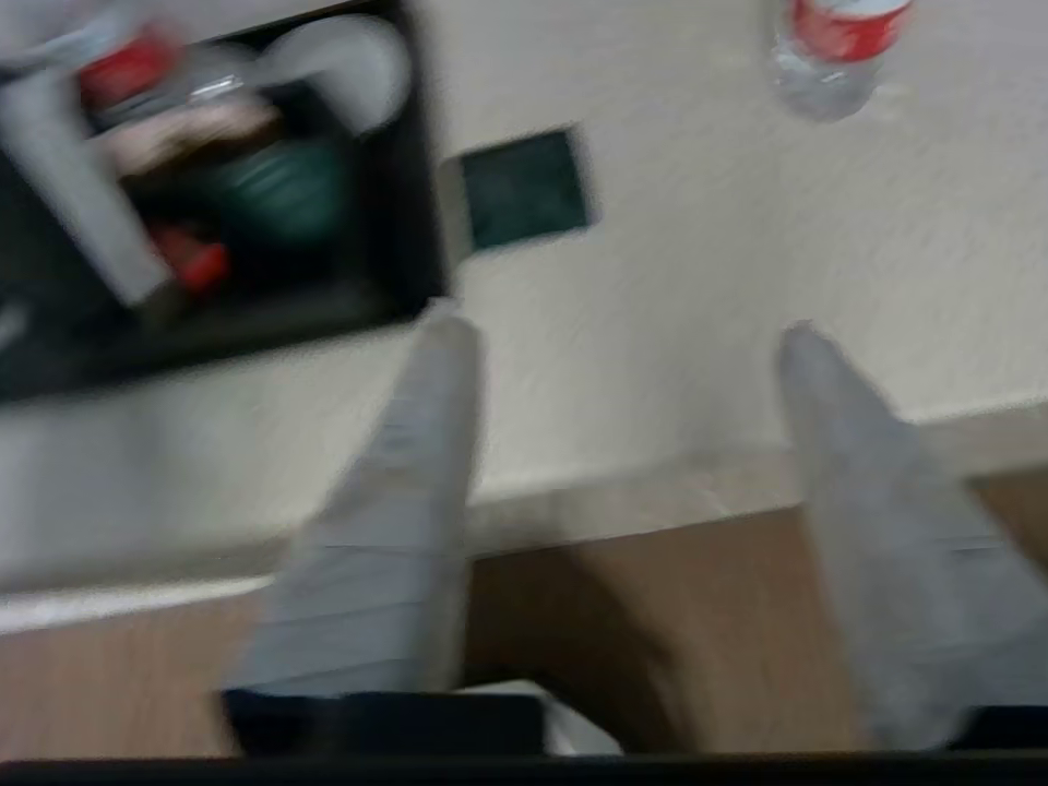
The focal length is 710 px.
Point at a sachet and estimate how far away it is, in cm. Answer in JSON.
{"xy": [524, 189], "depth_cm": 44.1}
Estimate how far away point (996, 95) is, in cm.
40.4
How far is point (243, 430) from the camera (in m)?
0.434
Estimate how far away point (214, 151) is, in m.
0.393
